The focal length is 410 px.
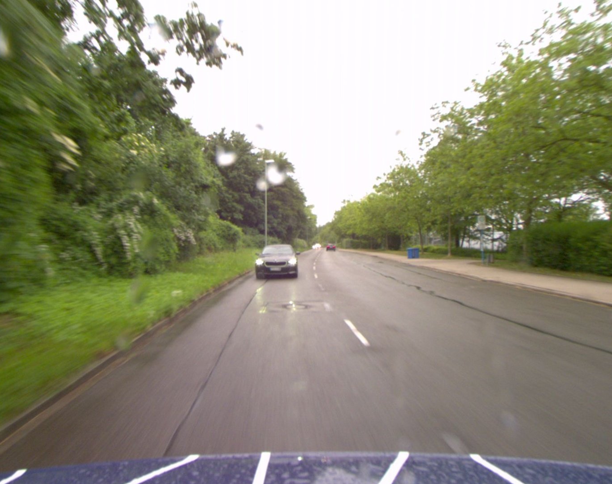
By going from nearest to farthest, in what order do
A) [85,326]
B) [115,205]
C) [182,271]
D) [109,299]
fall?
[85,326] < [109,299] < [115,205] < [182,271]

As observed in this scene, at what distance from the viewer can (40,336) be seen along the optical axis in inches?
221

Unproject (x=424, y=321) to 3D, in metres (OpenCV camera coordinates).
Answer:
(2.51, 1.73, 9.15)

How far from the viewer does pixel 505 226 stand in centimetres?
3859

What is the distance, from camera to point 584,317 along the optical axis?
414 inches

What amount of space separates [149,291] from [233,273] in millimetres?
7837

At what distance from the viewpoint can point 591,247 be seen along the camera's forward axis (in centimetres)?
1893

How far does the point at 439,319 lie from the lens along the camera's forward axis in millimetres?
9405

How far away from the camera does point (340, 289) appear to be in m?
14.6

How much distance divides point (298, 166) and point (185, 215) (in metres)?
48.6

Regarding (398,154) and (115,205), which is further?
(398,154)

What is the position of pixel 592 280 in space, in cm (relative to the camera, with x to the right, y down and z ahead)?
(1206, 164, 1874)

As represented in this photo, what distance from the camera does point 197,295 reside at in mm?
10976

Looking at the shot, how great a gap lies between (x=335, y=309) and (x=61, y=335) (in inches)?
249

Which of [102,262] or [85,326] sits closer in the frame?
[85,326]

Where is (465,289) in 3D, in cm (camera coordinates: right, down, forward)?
(602, 181, 1639)

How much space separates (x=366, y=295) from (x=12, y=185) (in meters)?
10.4

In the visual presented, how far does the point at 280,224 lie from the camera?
58.4 metres

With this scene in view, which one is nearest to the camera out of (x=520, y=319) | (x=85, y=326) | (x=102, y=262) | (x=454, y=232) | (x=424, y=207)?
(x=85, y=326)

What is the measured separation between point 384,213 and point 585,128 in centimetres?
2904

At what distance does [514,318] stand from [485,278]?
11559 millimetres

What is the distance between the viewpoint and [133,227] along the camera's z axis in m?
12.0
